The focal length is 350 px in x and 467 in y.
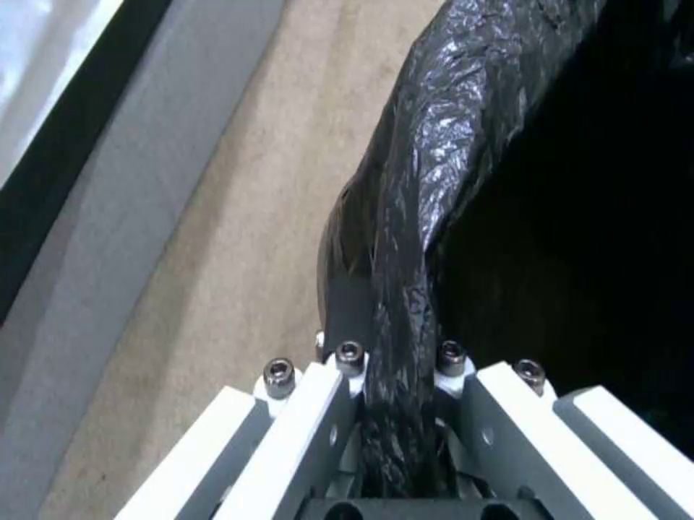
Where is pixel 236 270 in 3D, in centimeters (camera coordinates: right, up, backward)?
(-16.8, -0.8, -52.3)

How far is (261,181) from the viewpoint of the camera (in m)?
0.579

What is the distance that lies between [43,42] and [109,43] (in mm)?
78

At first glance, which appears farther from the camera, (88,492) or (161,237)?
(161,237)

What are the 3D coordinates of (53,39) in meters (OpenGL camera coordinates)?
(-0.234, 0.132, -0.277)

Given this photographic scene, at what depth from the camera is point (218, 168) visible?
1.965ft

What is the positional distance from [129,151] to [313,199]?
0.249 meters

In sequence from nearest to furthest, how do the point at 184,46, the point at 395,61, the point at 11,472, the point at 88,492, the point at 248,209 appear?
the point at 11,472
the point at 88,492
the point at 184,46
the point at 248,209
the point at 395,61

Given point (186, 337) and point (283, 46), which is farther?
point (283, 46)

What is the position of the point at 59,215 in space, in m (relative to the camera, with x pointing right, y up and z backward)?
(-0.305, 0.037, -0.368)

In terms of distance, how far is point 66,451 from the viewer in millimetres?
449

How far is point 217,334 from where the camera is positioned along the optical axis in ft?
1.604

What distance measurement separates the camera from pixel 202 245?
0.545 metres

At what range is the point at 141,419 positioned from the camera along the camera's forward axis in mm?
456

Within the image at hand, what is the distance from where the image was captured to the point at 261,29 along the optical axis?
0.669m

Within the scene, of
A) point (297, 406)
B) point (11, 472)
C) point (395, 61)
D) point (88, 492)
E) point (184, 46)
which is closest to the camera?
point (297, 406)

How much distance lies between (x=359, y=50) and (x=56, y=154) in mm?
508

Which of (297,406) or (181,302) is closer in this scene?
(297,406)

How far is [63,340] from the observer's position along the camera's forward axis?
409mm

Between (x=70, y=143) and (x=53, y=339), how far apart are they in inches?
7.07

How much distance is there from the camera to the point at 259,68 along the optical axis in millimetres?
681

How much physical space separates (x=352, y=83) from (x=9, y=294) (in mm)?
523

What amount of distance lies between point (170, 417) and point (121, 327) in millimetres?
129
